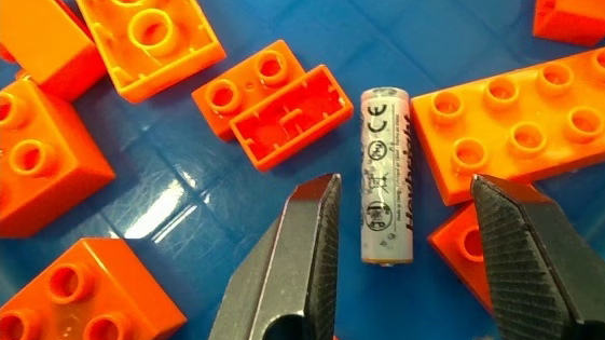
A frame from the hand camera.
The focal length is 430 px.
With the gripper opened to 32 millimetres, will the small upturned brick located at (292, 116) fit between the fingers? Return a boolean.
true
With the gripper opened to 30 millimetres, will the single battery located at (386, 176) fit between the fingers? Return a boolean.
true
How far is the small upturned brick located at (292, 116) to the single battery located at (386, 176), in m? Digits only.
0.031
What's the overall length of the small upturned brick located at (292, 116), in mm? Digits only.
32
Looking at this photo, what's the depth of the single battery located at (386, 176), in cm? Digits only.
11.3
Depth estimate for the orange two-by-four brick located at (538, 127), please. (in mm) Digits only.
110
